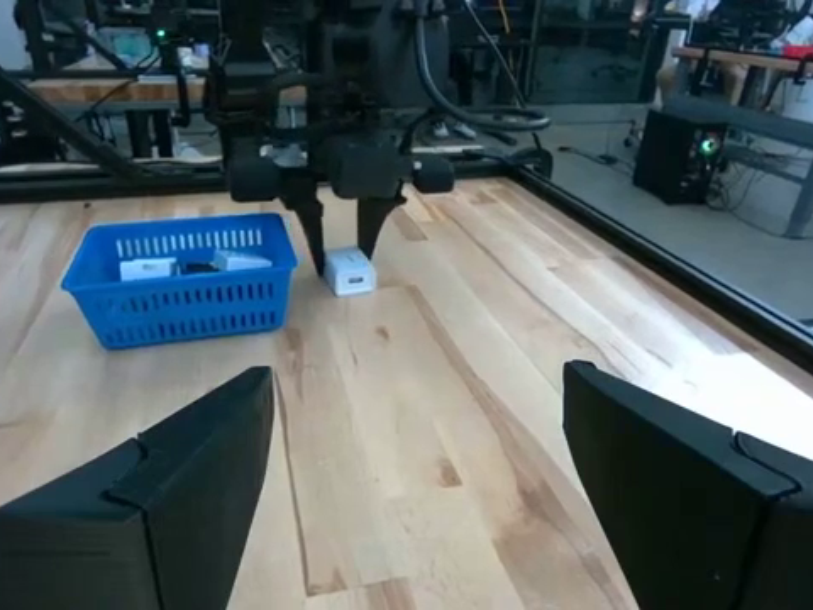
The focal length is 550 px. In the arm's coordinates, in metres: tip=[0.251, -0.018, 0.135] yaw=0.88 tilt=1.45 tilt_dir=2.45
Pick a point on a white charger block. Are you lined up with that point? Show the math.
White charger block: pixel (349, 268)
Spot straight below the gripper: below the picture
Gap right in the picture ≈ -0.038 m
Gap up in the picture ≈ 0.337 m
Picture right, in the arm's axes = (cos(yaw), sin(yaw)) = (cos(0.88), sin(0.88)) = (0.637, 0.771)
Picture up, in the arm's axes = (-sin(yaw), cos(yaw)) = (-0.771, 0.637)
Move = gap right × picture right + gap up × picture up = -0.038 × (0.637, 0.771) + 0.337 × (-0.771, 0.637) = (-0.284, 0.185) m
Target = tip + move = (0.251, -0.018) + (-0.284, 0.185) = (-0.033, 0.167) m
Distance to move = √((-0.284)² + 0.185²) = 0.339 m
Lined up (within 0.02 m)? 0.339 ≥ 0.02, so no
